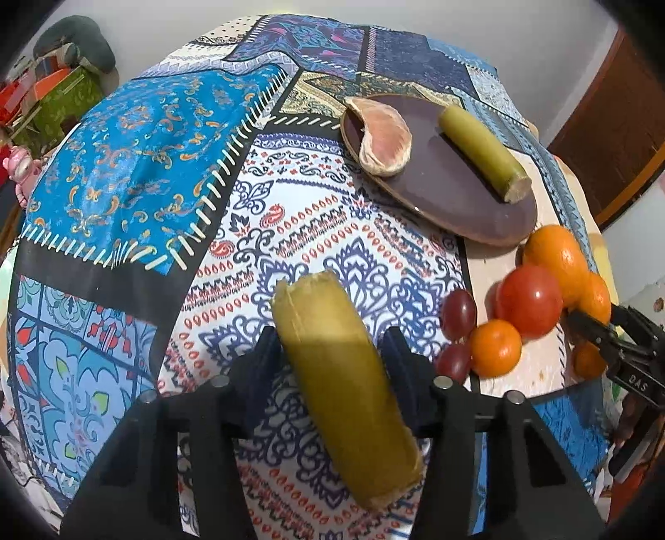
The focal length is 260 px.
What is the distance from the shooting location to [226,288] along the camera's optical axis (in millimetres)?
129

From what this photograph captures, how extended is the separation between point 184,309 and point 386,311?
10.4 centimetres

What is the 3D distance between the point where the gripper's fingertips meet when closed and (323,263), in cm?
3.9

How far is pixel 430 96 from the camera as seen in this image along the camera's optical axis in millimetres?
285

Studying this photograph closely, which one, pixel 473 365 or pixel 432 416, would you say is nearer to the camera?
pixel 432 416

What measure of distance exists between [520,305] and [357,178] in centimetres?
13.7

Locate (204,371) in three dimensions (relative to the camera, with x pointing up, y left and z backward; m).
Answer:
(-0.047, 0.058, -0.099)

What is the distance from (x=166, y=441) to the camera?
0.05 metres

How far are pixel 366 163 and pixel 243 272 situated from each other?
0.10m

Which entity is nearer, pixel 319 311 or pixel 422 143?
pixel 319 311

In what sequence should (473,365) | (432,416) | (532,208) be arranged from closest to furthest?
(432,416) → (473,365) → (532,208)

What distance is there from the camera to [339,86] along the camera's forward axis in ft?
0.80

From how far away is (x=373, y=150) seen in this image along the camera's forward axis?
0.15 meters

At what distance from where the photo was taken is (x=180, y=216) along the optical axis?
0.457 ft

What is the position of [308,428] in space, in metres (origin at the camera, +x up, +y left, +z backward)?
(-0.075, 0.012, -0.102)

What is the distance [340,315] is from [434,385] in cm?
4.6

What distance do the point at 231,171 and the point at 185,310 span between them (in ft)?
0.34

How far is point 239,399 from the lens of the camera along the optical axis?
6.9 cm

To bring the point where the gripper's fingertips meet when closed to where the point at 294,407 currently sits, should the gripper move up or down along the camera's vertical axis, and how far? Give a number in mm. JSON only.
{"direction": "down", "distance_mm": 31}

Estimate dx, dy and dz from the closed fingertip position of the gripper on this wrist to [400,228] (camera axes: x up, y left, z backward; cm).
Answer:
(6.0, -4.4, -2.9)

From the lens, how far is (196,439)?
49 mm

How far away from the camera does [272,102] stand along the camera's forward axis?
20.4 centimetres

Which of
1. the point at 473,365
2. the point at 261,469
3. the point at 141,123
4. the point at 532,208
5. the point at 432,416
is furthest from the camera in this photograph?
the point at 532,208

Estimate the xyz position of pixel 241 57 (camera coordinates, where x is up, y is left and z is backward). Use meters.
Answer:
(0.282, 0.123, -0.240)

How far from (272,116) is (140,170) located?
12.3cm

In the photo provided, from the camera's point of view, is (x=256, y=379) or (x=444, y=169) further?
(x=444, y=169)

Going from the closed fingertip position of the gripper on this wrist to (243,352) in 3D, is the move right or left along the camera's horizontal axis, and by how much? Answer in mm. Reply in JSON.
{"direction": "left", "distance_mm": 43}
